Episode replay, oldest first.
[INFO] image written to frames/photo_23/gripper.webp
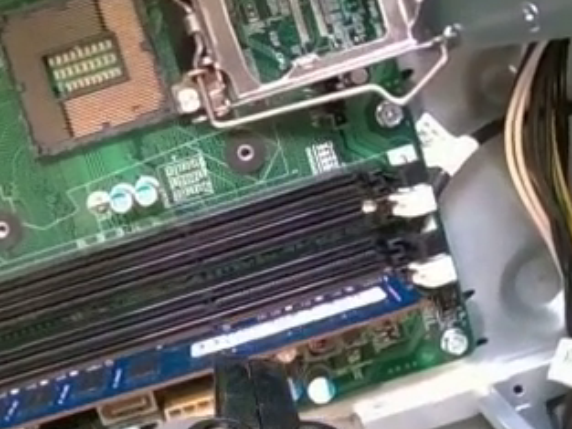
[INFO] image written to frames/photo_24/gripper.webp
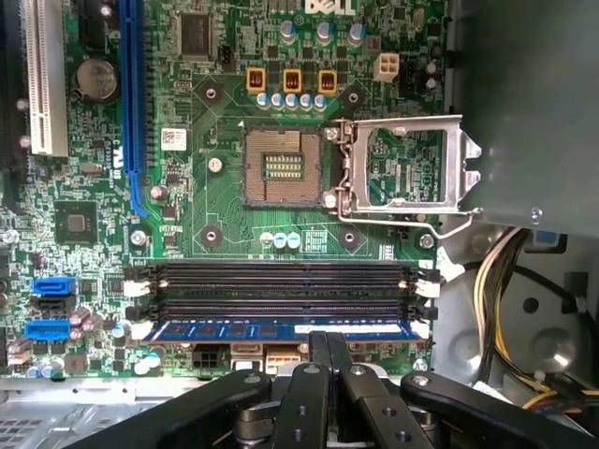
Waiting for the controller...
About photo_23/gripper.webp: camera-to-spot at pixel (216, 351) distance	191 mm
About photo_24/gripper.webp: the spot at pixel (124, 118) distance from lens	183 mm
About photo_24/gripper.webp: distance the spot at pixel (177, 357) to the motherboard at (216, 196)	93 mm
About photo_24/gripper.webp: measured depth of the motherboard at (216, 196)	197 mm
